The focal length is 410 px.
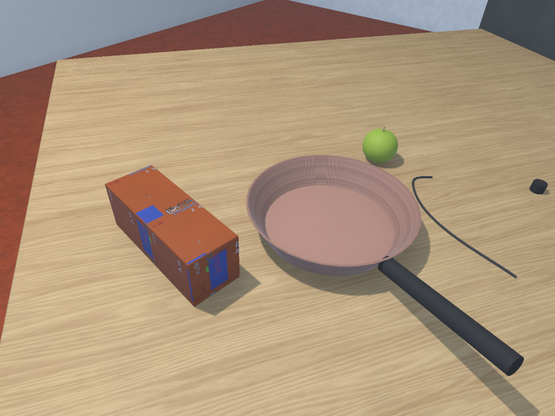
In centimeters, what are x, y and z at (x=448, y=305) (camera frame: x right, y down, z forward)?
(17.5, 9.9, 41.4)

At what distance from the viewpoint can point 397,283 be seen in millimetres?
463

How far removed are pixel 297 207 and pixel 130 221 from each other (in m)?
0.240

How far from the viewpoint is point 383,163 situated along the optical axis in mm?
723

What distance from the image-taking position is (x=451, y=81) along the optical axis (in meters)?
1.024

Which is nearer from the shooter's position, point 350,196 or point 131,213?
point 131,213

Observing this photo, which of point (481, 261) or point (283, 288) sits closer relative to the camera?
point (283, 288)

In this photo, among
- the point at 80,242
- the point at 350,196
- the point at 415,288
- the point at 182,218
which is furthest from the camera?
the point at 350,196

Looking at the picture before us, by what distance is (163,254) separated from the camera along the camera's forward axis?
473mm

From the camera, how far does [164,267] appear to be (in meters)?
0.496

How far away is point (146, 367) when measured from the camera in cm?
41.5

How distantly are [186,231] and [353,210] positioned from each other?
26.6 cm

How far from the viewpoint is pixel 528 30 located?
1228 millimetres

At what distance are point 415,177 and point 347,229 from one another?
0.633 ft

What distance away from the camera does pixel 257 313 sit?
471 millimetres

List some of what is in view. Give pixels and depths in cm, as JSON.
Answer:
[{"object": "pan", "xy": [355, 231], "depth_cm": 57.9}, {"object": "cap", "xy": [538, 186], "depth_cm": 66.2}, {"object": "box", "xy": [175, 233], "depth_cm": 46.4}]

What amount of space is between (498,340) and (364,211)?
276mm

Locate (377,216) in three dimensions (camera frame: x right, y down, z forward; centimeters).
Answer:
(14.8, 1.3, 60.5)
